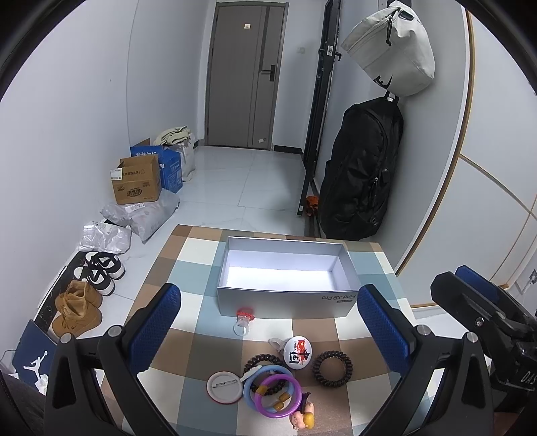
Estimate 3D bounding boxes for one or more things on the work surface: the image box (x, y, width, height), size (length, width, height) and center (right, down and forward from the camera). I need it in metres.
silver gray box: [217, 236, 142, 83]; [0.189, 0.106, 0.061]; [0.028, 0.084, 0.279] m

